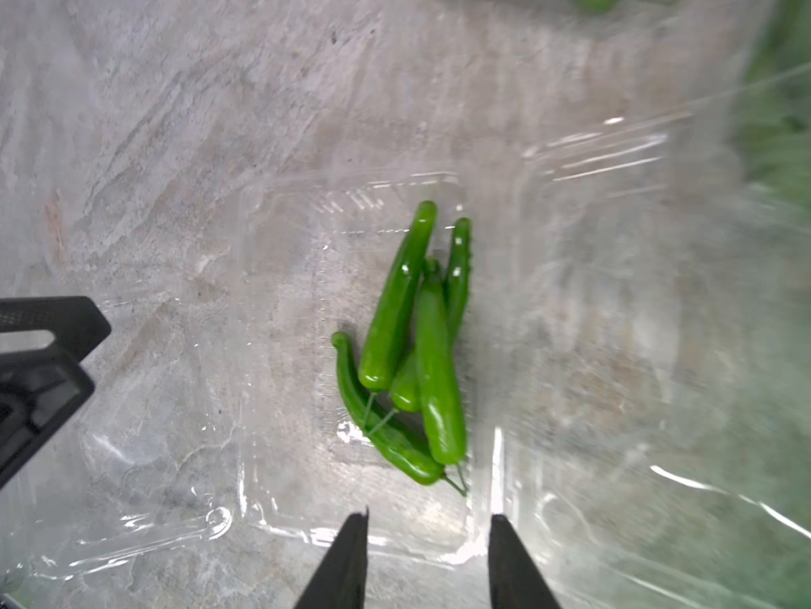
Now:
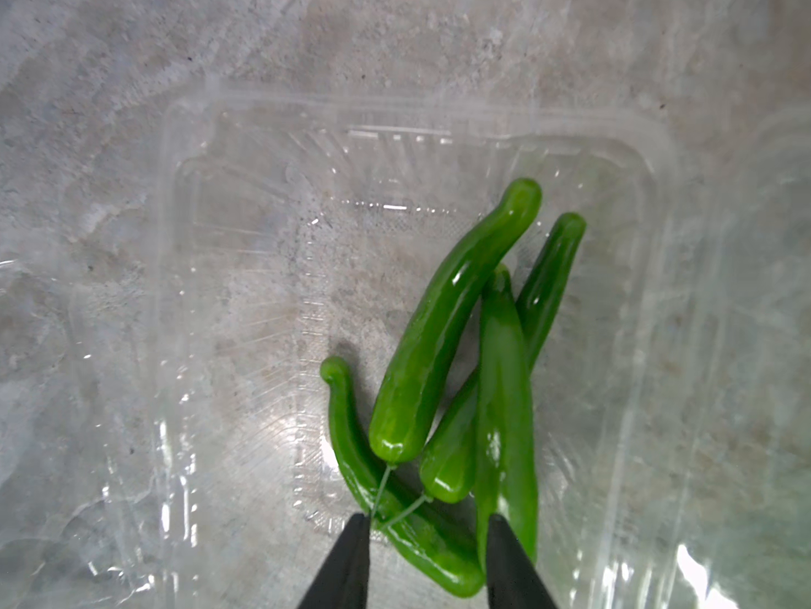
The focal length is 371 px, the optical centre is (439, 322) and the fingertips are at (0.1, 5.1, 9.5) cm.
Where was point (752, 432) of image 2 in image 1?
[625, 356]
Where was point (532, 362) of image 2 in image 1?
[455, 315]
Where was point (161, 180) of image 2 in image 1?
[238, 235]
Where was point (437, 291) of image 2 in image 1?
[392, 277]
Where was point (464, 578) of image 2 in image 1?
[423, 468]
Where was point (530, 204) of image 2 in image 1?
[430, 214]
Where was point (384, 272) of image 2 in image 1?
[369, 274]
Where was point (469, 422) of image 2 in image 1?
[418, 358]
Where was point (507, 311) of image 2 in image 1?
[434, 284]
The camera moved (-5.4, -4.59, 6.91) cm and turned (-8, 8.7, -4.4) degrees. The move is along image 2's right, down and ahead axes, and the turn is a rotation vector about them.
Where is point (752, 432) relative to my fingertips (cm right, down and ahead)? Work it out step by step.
In image 1: (625, 356)
Lens distortion: small
Without the rotation = (625, 356) rotated by (8, -8.7, 4.4) degrees = (557, 315)
Disparity in x = 557 - 752 = -195 px
Pixels from centre = 557 - 439 = 118 px
Depth = (focal length * move right - pixels from centre * move ahead) / disparity = (371 * (-5.4) - 118 * 6.91) / (-195) = (-2003.4 - 815.38) / (-195) = -2818.78 / (-195) = 14.5 cm
Right of the camera ~ 12.3 cm
Down from the camera ~ 4.0 cm
From the fingertips = (right, down, depth) - fingertips = (12.3, 4.0, 14.5) - (0.1, 5.1, 9.5) = (12.2, -1.1, 5.0) cm
Between the fingers? no
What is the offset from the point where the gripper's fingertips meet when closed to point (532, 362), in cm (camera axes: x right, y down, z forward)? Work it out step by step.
In image 1: (455, 315)
Lens distortion: small
Without the rotation = (455, 315) rotated by (8, -8.7, 4.4) degrees = (401, 262)
Disparity in x = 401 - 532 = -131 px
Pixels from centre = 401 - 439 = -38 px
Depth = (focal length * move right - pixels from centre * move ahead) / disparity = (371 * (-5.4) - (-38) * 6.91) / (-131) = (-2003.4 - (-262.58)) / (-131) = -1740.82 / (-131) = 13.3 cm
Right of the camera = (x - centre x) * depth / focal length = (532 - 439) * 13.3 / 371 = 3.3 cm
Down from the camera = (y - centre y) * depth / focal length = (362 - 322) * 13.3 / 371 = 1.4 cm
From the fingertips = (right, down, depth) - fingertips = (3.3, 1.4, 13.3) - (0.1, 5.1, 9.5) = (3.2, -3.7, 3.8) cm
Between the fingers? no
